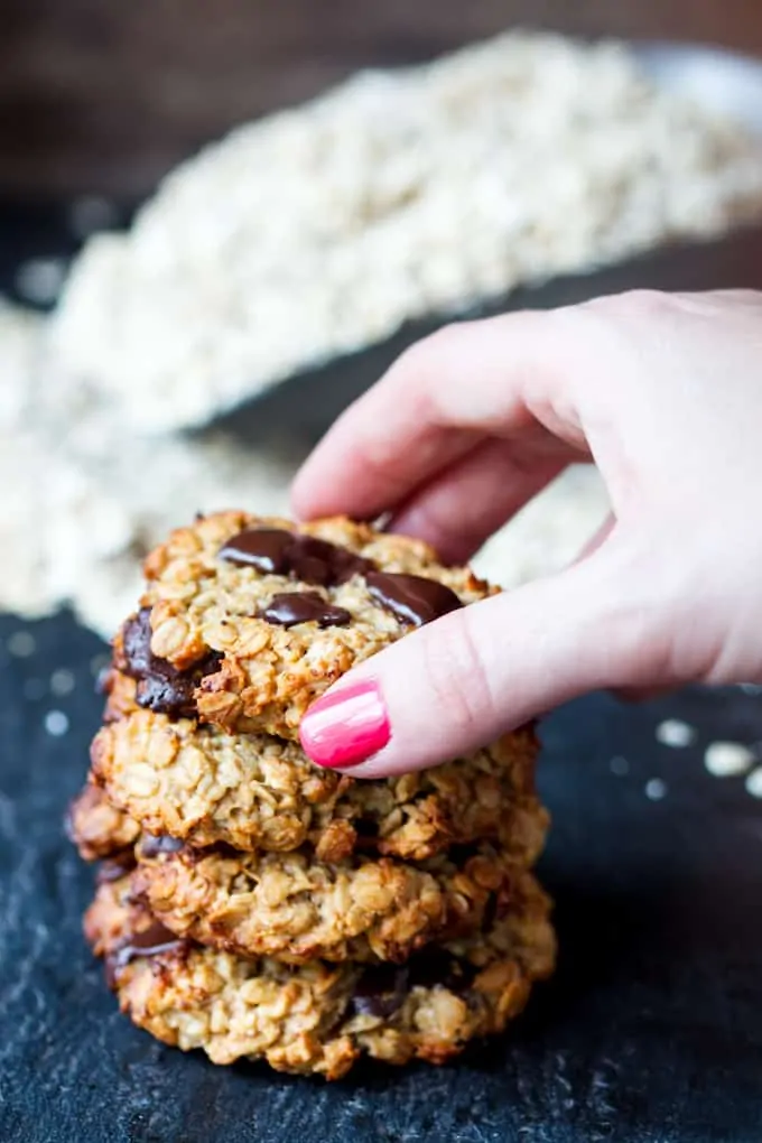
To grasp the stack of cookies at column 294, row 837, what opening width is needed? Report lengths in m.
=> 0.076 metres
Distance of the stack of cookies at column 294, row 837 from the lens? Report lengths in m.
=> 0.376 metres
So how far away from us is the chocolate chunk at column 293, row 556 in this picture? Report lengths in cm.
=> 40.1 centimetres
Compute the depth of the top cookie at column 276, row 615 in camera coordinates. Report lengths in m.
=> 0.381 metres
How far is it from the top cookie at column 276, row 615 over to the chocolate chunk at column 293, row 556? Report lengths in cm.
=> 2.2 centimetres
